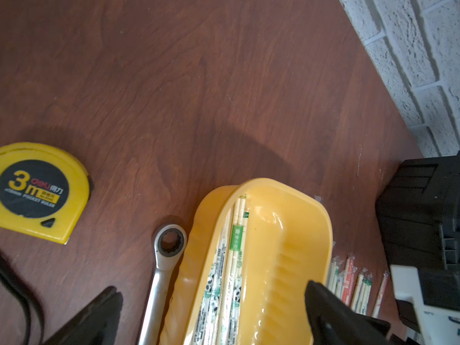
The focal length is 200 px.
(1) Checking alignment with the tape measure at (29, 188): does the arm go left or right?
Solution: Pretty sure it's left.
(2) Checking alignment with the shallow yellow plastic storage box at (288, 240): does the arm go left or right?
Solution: Pretty sure it's right.
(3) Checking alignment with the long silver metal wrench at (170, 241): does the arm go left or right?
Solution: Pretty sure it's left.
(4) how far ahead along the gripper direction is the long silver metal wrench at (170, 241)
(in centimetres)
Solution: Something like 8.3 centimetres.
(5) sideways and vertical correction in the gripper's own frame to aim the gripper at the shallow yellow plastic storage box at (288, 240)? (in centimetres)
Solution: The gripper should go 9.6 centimetres right and 10.1 centimetres down.
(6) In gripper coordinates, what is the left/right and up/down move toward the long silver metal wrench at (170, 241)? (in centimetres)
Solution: Aligning the claw with the long silver metal wrench at (170, 241) in the end effector's frame takes 4.6 centimetres left and 5.3 centimetres down.
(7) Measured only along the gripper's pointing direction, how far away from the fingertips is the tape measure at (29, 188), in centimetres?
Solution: 4.2 centimetres ahead.
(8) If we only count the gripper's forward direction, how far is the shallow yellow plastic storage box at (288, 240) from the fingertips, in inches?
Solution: 5.3 inches along the approach axis.
